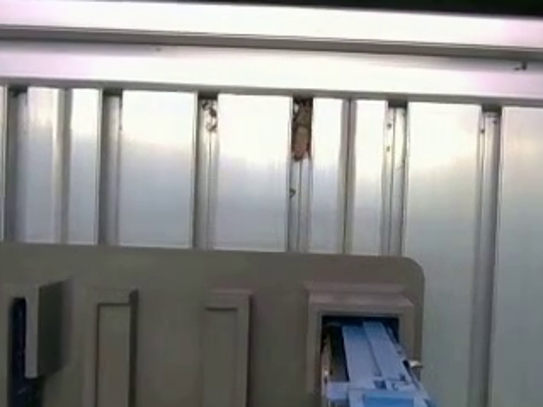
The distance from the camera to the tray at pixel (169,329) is 280 millimeters.
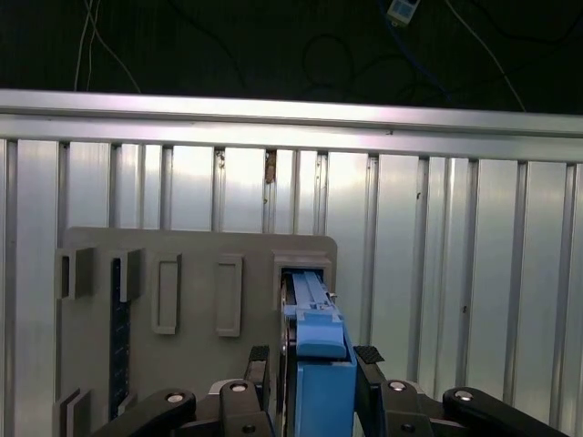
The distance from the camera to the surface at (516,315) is 288 millimeters.
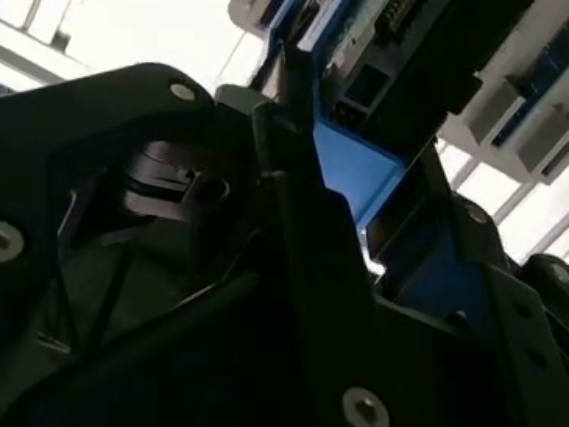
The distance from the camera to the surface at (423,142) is 121 millimeters.
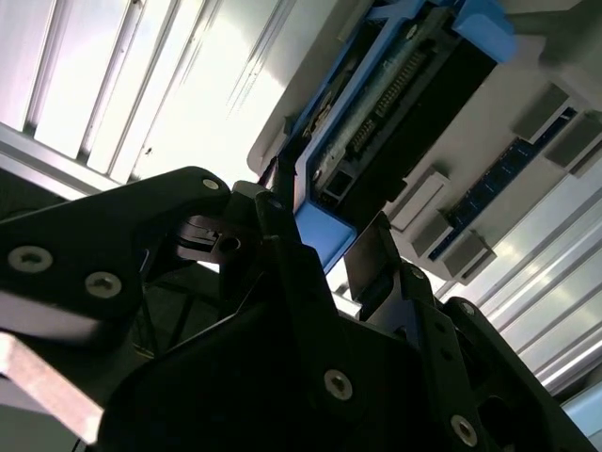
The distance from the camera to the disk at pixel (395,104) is 113 millimeters.
